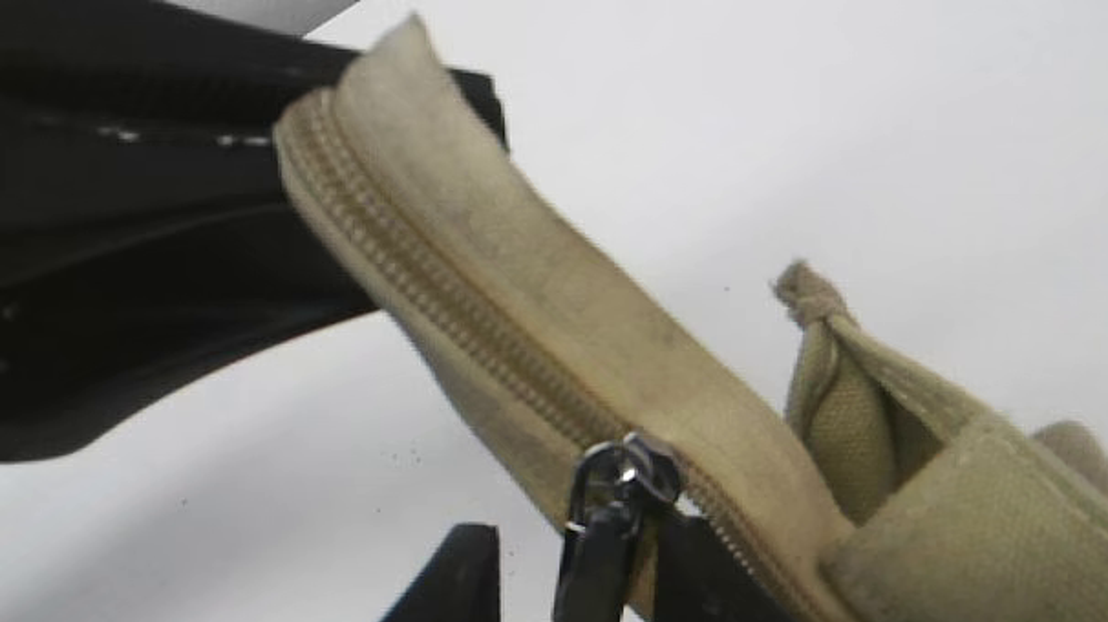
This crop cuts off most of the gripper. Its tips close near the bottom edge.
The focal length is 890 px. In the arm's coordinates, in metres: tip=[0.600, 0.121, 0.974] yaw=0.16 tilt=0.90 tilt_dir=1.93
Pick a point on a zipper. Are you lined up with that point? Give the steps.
Zipper: pixel (459, 330)
Going straight down, the gripper lands at: (580, 594)
Error right in the image ≈ -0.007 m
Error up in the image ≈ 0.023 m
Image right, in the arm's axes = (cos(yaw), sin(yaw)) = (cos(0.16), sin(0.16)) = (0.987, 0.159)
Image up, in the arm's axes = (-sin(yaw), cos(yaw)) = (-0.159, 0.987)
Move = error right × image right + error up × image up = -0.007 × (0.987, 0.159) + 0.023 × (-0.159, 0.987) = (-0.011, 0.022) m
Target = tip + move = (0.600, 0.121) + (-0.011, 0.022) = (0.589, 0.143) m
Distance to move = √((-0.011)² + 0.022²) = 0.025 m
Lined up (within 0.02 m)? 0.025 ≥ 0.02, so no
